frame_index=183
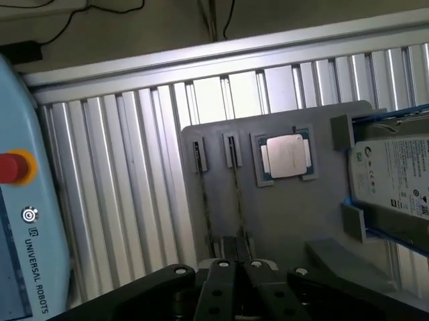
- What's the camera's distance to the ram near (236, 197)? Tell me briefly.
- Somewhere near 28.6 centimeters.
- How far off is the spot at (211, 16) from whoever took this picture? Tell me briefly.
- 108.6 centimeters.
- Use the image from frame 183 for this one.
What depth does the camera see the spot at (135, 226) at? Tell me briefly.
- 29.5 centimeters from the camera.
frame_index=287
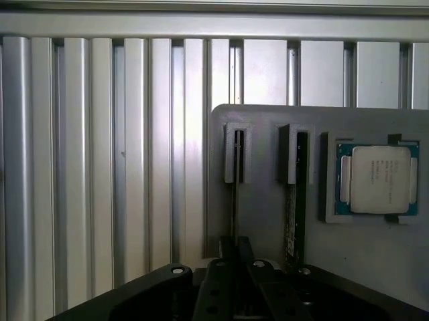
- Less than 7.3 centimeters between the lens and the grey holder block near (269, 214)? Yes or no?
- No
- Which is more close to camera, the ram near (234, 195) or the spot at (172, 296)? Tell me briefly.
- Pretty sure it's the spot at (172, 296).
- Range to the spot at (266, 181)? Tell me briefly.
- It's 17.4 centimeters away.
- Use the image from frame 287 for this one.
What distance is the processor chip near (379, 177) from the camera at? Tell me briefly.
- It's about 16.3 centimeters away.
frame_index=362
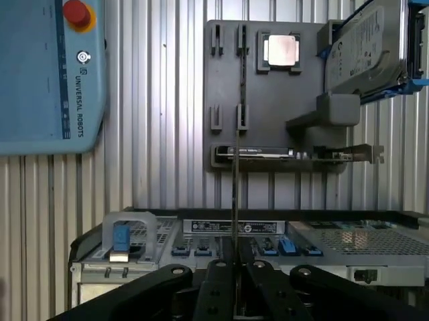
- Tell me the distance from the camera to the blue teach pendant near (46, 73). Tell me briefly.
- Looks like 34.2 centimeters.
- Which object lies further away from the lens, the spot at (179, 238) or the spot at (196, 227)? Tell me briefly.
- That would be the spot at (196, 227).
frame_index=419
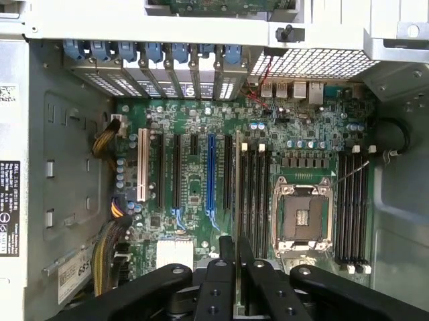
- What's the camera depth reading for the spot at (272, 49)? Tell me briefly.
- It's 18.6 centimeters away.
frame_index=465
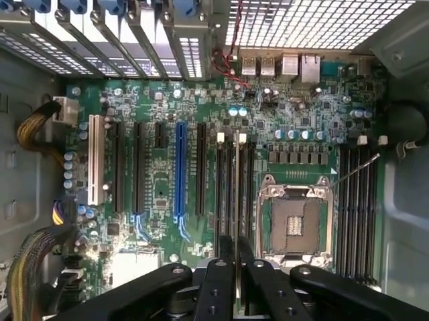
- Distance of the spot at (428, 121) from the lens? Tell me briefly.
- I'd estimate 21.2 centimeters.
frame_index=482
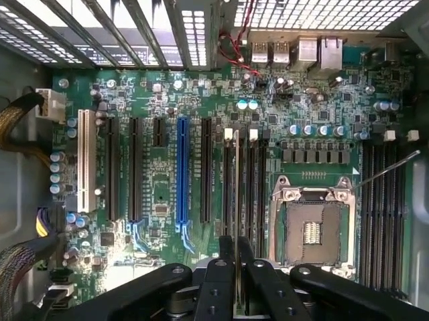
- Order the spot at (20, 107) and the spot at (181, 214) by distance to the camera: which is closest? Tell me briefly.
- Should be the spot at (20, 107).
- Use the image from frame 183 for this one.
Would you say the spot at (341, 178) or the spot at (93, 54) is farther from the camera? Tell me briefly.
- The spot at (93, 54) is the farther one.
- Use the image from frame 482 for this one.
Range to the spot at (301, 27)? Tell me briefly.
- It's roughly 19.0 centimeters from the lens.
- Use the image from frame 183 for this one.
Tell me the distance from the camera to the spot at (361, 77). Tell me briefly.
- Looks like 28.6 centimeters.
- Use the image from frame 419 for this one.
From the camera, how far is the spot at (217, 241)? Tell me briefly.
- Close to 32.7 centimeters.
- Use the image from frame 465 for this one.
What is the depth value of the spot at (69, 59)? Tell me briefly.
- It's roughly 20.8 centimeters from the lens.
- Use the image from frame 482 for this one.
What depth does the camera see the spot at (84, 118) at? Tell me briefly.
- Close to 21.7 centimeters.
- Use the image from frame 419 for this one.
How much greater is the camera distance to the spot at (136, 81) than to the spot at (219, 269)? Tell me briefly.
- About 14.5 centimeters.
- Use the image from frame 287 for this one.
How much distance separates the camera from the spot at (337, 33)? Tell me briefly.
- That's 18.1 centimeters.
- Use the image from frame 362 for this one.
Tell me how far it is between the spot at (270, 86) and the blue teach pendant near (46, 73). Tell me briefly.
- 30.3 centimeters or so.
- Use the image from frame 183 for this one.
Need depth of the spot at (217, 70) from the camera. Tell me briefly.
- 28.8 centimeters.
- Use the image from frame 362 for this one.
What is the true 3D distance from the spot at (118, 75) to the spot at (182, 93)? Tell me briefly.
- approx 9.5 centimeters
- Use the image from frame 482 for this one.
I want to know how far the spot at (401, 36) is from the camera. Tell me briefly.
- Roughly 20.2 centimeters from the viewpoint.
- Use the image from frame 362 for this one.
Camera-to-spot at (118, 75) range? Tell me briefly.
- 37.4 centimeters, roughly.
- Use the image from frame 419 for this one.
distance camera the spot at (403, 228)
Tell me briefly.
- I'd say 28.4 centimeters.
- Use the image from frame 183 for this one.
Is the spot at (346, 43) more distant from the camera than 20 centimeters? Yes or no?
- Yes
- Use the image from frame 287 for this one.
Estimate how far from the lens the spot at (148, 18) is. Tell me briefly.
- About 17.7 centimeters from the camera.
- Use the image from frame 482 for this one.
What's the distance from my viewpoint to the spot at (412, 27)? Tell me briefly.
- 17.9 centimeters.
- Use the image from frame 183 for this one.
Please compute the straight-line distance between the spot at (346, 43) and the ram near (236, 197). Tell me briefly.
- Somewhere around 20.8 centimeters.
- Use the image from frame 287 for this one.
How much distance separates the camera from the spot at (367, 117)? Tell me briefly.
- Around 17.6 centimeters.
